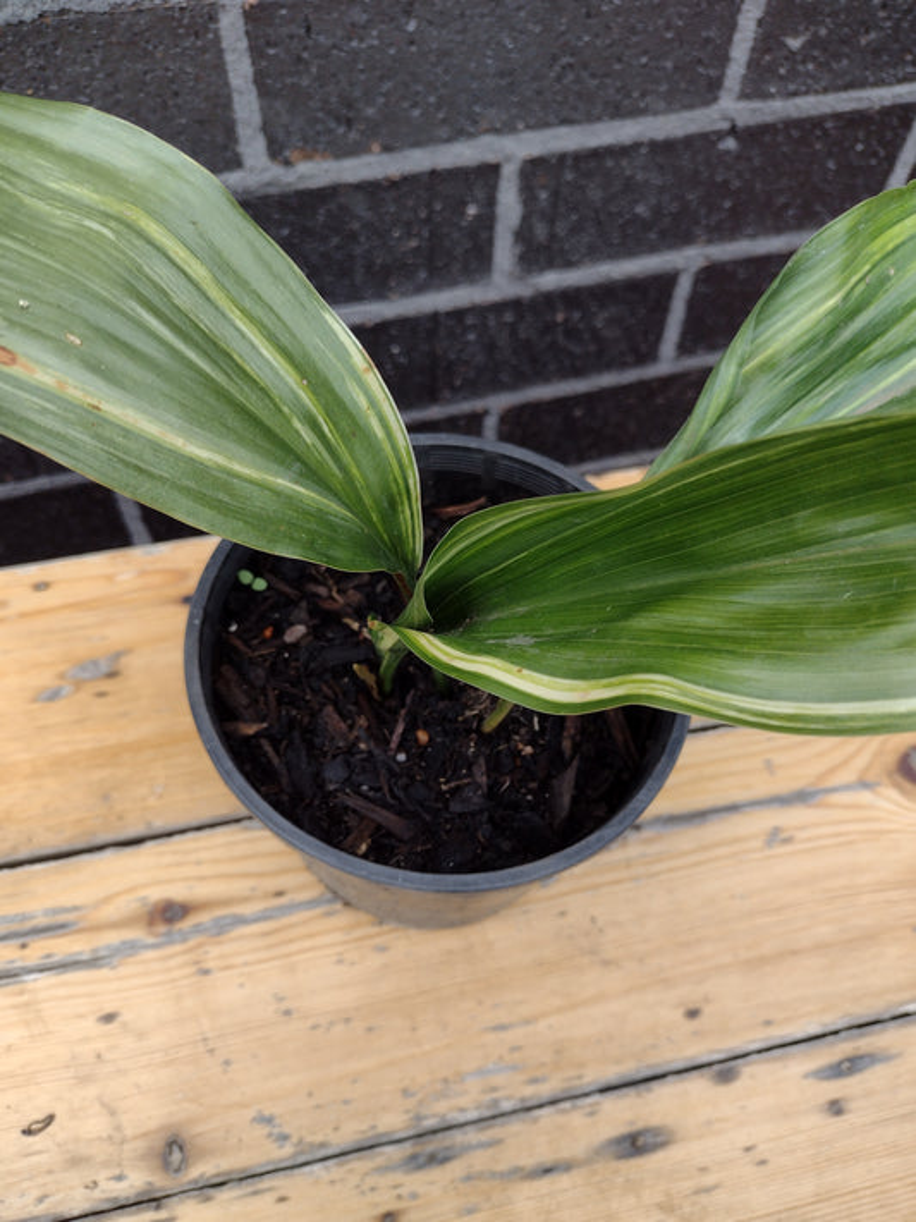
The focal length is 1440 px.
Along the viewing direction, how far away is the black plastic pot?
54 centimetres
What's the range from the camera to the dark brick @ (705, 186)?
80 centimetres
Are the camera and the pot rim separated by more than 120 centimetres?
No
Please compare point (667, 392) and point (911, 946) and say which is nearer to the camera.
Point (911, 946)
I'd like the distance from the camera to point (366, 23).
67 centimetres
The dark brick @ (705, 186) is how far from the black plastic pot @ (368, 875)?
45 centimetres
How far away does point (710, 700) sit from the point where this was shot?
44 centimetres
